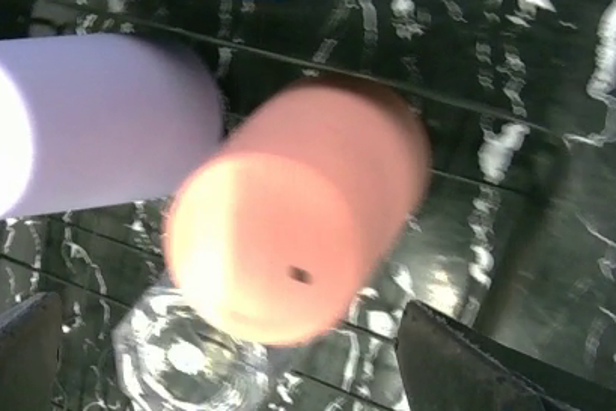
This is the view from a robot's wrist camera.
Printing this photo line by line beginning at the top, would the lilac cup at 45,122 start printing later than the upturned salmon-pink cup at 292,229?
No.
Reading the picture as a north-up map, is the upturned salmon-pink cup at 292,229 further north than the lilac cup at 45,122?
No.
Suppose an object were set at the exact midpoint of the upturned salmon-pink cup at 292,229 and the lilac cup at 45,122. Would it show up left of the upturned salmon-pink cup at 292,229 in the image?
Yes.
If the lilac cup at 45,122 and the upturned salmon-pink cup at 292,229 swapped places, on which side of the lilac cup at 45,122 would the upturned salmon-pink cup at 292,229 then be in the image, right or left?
Left.
